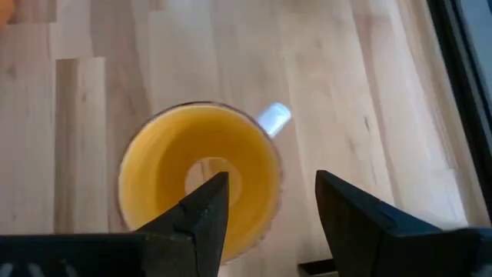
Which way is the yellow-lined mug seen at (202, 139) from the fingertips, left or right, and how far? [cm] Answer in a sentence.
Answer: The TCP must translate sideways to align with the yellow-lined mug seen at (202, 139), by 4.0 cm to the left.
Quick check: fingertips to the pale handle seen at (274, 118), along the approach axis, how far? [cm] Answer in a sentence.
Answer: Along the gripper's pointing direction, the pale handle seen at (274, 118) lies ahead of the fingertips by 5.8 cm.
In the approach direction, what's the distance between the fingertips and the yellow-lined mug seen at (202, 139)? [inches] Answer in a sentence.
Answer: The forward offset of the yellow-lined mug seen at (202, 139) from the gripper's fingertips along the approach axis is 1.9 in.
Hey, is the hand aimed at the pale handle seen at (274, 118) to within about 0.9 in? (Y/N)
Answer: Y.
